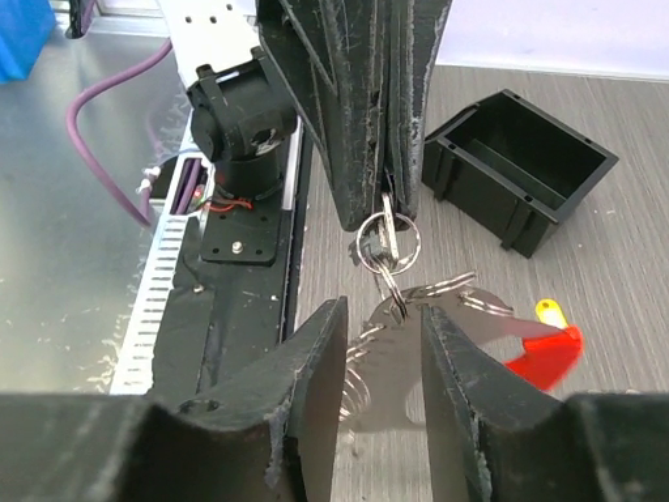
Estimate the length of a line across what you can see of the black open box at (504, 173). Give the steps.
Real span ≈ 13.2 cm
Opposite edges: (473, 217), (547, 114)
Span in pixels = √((547 - 473)² + (217 - 114)²) = 127 px
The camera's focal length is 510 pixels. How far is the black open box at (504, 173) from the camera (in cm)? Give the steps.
Distance = focal length × real span / span in pixels = 510 × 13.2 / 127 = 53.0 cm
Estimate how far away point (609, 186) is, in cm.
58.6
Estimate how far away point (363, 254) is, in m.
0.150
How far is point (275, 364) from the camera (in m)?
0.096
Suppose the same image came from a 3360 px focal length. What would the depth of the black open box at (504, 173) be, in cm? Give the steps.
Distance = focal length × real span / span in pixels = 3360 × 13.2 / 127 = 349.2 cm
